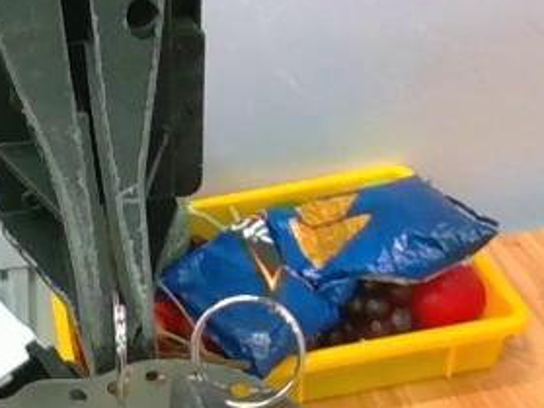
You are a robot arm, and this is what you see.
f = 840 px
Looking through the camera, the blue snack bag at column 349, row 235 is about 0.72 meters away.
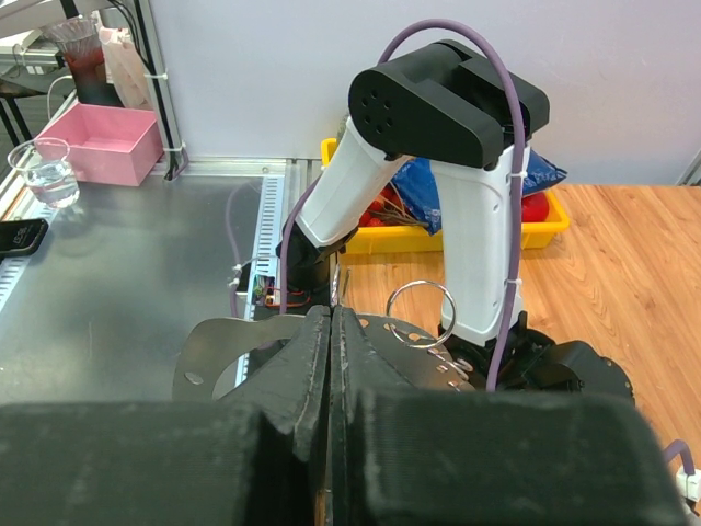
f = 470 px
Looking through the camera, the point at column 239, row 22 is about 0.72 meters away.
